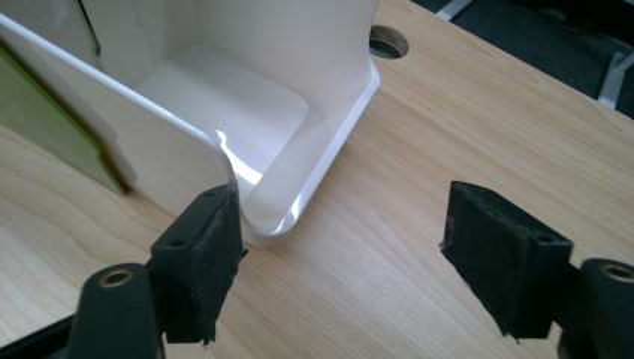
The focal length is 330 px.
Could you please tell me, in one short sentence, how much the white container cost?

I'm sorry, but the price of the white container can't be told from a photo.

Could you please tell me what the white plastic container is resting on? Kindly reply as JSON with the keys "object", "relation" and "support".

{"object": "white plastic container", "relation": "on", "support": "wooden table"}

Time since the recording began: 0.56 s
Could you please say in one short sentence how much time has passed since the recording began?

0.56 s has passed since the recording began.

Measure the straight-line distance from the spot at pixel [456, 166] to the spot at [53, 127].

Roughly 10.0 in in a straight line.

The spot at pixel [456, 166] and the spot at pixel [277, 278]: which is further from the camera?

The spot at pixel [456, 166], it's more distant.

How far away from the viewer does the spot at pixel [510, 18] sit?

It's about 63.3 in away.

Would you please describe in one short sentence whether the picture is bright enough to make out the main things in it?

Yes, the lighting is bright enough to make out the main things clearly.

Compare the spot at [53, 127] with the spot at pixel [102, 62]: which one is closer to the camera?

That would be the spot at [53, 127].

